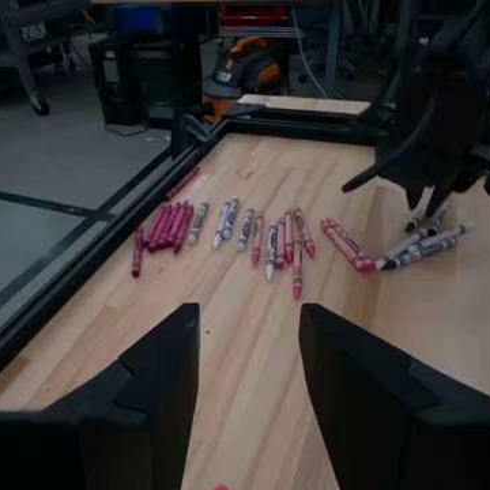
**Question:** Based on the image, should the gripper go right or left to line up with the grey crayon at (x=204, y=204)?
**Answer:** left

**Question:** Would a 76 cm advance of the gripper push its fingertips past the spot where they're even with the grey crayon at (x=204, y=204)? True or false?
**Answer:** True

**Question:** Is the straight-line separation between the silvery-grey crayon at (x=249, y=211) and the gripper's fingertips more than 30 cm? True or false?
**Answer:** True

